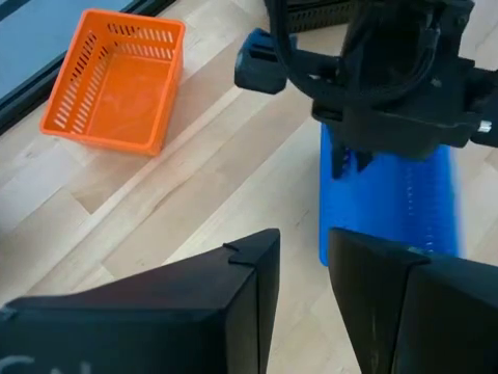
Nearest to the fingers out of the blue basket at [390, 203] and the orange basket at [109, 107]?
The blue basket
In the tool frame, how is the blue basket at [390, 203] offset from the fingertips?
Right by 12.0 cm, down by 8.2 cm and forward by 24.3 cm
